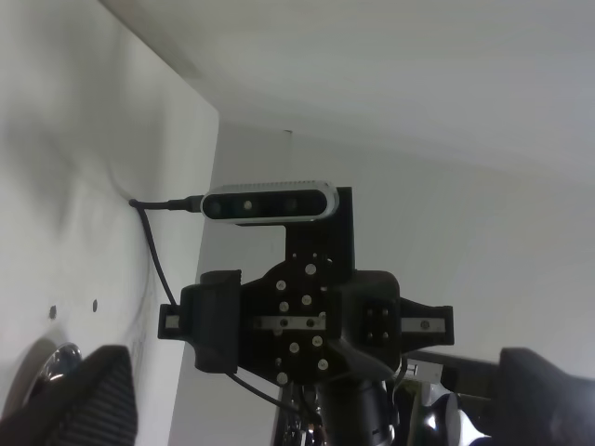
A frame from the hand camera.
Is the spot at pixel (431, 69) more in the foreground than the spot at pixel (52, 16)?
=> Nope.
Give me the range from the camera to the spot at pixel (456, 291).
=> ~125.1 cm.
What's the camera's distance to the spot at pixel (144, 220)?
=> ~52.5 cm.
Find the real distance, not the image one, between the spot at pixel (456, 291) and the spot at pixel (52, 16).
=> ~109.2 cm.
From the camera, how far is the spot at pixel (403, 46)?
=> ~49.8 cm.
